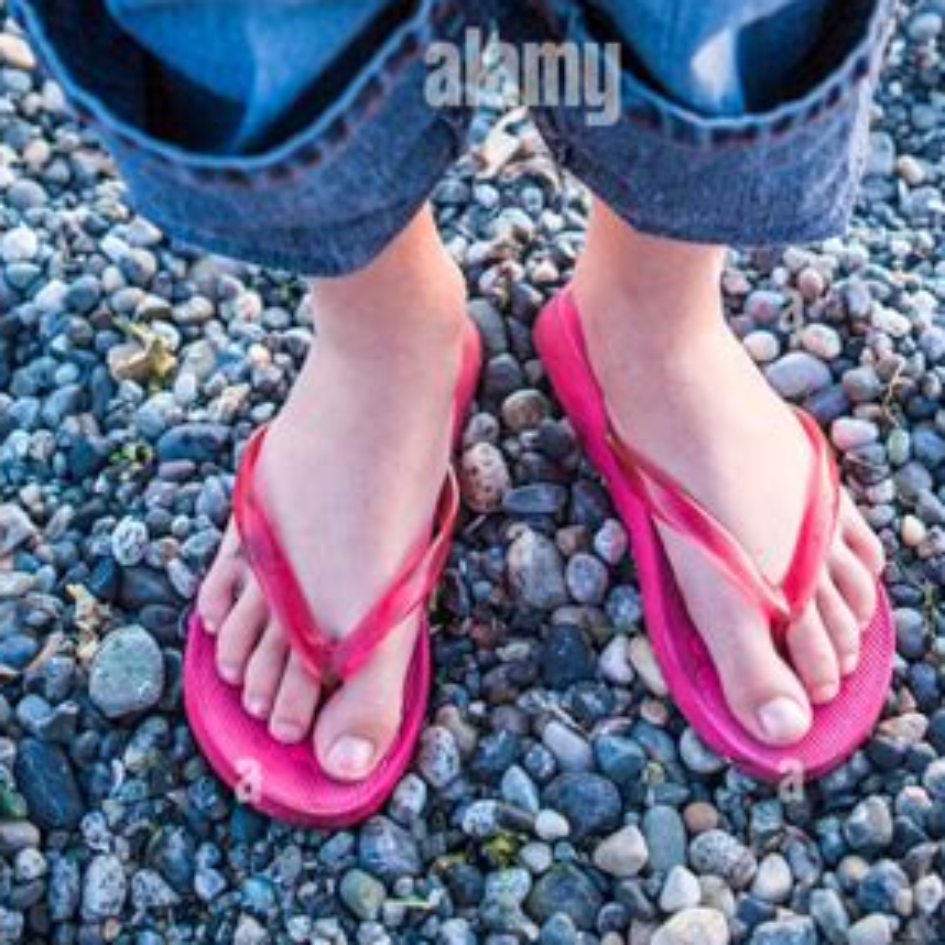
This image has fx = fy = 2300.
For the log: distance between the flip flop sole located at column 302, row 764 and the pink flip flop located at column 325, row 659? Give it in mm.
40
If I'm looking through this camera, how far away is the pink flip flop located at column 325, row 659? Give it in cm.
88.5
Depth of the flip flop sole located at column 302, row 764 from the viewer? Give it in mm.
878
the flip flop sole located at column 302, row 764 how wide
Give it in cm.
9.6
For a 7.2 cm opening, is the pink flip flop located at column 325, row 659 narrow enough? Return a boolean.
False
